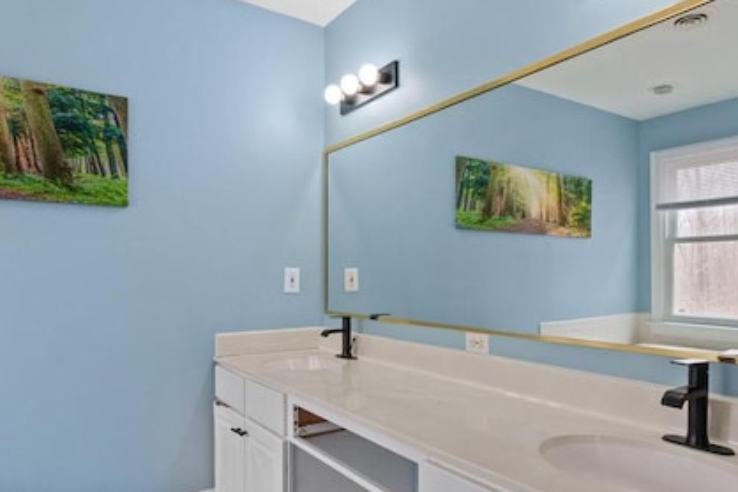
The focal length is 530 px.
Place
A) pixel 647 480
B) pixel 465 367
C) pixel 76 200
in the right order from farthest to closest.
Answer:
pixel 76 200 → pixel 465 367 → pixel 647 480

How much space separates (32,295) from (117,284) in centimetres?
29

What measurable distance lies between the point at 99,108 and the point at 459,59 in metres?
1.45

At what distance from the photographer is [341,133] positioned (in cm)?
265

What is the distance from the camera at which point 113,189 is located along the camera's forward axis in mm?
2245

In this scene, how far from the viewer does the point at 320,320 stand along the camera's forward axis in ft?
8.98

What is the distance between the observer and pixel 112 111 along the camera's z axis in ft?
7.39

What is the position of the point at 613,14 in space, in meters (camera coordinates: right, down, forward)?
(0.67, -0.63, 1.40)

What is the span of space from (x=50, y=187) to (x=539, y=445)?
6.49ft

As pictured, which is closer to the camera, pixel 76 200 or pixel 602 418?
pixel 602 418

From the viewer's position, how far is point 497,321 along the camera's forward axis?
175cm

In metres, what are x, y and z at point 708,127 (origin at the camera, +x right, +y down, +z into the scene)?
(0.81, -0.28, 1.20)

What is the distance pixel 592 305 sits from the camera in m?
1.44

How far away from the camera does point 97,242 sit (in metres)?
2.22

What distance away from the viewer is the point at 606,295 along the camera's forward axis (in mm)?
1411

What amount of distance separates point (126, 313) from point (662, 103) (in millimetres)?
2107

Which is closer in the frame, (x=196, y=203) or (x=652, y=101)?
(x=652, y=101)

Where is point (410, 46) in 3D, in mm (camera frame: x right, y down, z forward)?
(177, -821, 2182)

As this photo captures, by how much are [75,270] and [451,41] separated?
171cm

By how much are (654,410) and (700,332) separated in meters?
0.22

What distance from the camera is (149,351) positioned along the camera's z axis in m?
2.32

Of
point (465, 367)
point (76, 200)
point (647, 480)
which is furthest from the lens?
point (76, 200)
